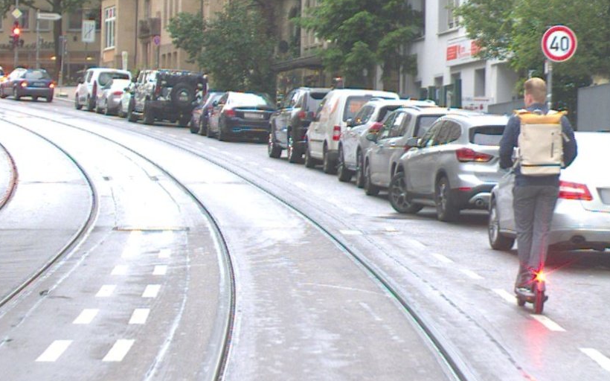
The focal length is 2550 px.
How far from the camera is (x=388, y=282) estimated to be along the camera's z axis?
946 inches

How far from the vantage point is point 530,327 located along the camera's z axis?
19.0 m

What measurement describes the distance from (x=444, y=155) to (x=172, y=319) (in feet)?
65.2

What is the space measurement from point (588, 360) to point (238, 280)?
8045mm

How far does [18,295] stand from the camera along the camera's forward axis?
21.6 metres

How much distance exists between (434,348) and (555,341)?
99 cm

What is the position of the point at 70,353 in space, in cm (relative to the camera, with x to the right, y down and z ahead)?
(-150, 103, 1635)

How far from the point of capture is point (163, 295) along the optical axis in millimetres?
22202

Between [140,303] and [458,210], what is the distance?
1718cm

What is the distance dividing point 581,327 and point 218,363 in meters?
4.31

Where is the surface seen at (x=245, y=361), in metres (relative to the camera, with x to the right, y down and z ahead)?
(-0.37, 1.06, 16.05)

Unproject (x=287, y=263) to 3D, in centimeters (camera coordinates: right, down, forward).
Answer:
(-19, 76, 2708)

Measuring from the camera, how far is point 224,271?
2531cm

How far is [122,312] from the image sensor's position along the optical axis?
20.0m

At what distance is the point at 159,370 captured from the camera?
15.3 metres

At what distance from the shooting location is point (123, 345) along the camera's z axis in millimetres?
16787

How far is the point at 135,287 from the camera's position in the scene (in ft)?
75.1
